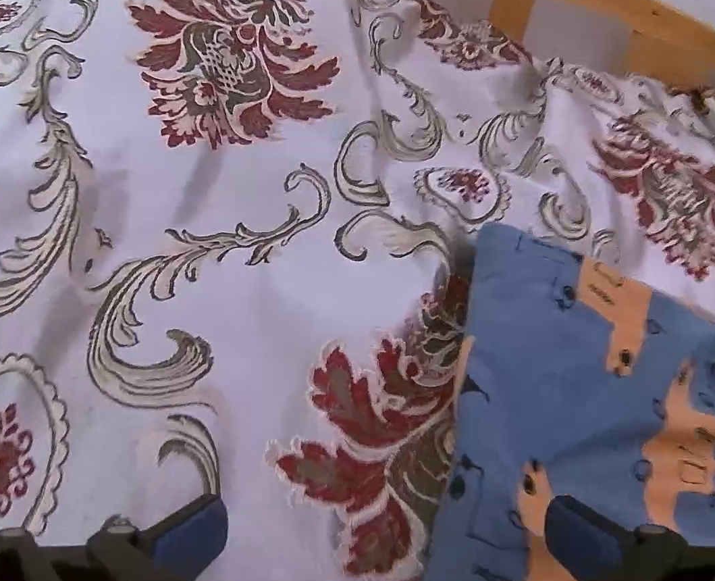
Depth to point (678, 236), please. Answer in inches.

13.3 in.

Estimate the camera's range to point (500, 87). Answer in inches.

16.9 in.

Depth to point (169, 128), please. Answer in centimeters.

27.4 cm.

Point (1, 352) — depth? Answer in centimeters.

16.3 cm.

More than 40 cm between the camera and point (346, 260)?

No.

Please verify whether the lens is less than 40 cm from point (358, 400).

Yes.

